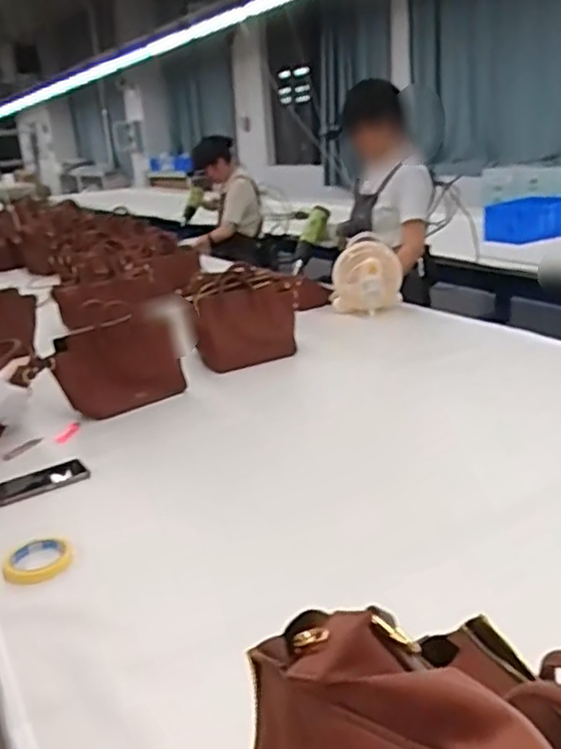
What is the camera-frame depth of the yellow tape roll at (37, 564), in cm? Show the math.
Opposite edges: (2, 573), (72, 550)
Real span across the view: about 10.9 cm
Span in pixels = sqrt((72 - 2)^2 + (573 - 550)^2) = 74 px
Focal length: about 700 px
Distance from the camera = focal length * real span / span in pixels = 700 * 10.9 / 74 = 103.1 cm
